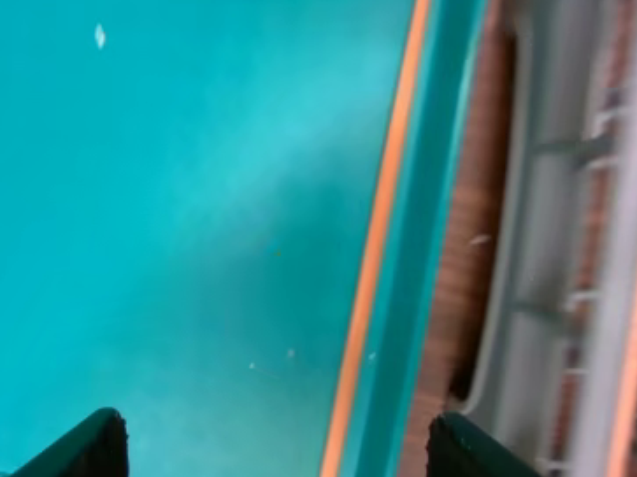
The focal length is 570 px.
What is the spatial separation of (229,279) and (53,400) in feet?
0.327

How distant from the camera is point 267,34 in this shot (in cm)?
23.4

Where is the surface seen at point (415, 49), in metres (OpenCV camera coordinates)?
(0.039, -0.077, 0.234)

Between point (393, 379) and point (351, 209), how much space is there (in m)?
0.073

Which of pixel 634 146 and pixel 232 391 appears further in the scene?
pixel 232 391

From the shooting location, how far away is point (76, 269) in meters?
0.246

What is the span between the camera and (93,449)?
78mm

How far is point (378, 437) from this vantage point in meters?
0.244

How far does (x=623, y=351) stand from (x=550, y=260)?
53 millimetres

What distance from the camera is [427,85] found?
0.235 m

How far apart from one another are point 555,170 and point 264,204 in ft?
0.369

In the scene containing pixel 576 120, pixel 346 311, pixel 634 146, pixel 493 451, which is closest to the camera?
pixel 493 451

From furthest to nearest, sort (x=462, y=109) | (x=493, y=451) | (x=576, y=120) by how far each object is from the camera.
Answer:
(x=462, y=109) → (x=576, y=120) → (x=493, y=451)

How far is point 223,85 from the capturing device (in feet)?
0.776

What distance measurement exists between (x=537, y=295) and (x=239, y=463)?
0.147 metres

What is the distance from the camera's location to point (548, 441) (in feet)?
0.613

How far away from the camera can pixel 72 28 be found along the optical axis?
23.5 cm

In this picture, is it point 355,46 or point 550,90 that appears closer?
point 550,90

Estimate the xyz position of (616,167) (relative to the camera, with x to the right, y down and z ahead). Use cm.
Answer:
(7.2, -1.7, 14.2)

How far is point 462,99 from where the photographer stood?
0.223 meters

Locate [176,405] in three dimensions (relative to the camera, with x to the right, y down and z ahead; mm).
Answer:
(-64, 75, 251)

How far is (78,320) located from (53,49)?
119 mm

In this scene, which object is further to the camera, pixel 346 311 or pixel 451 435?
pixel 346 311
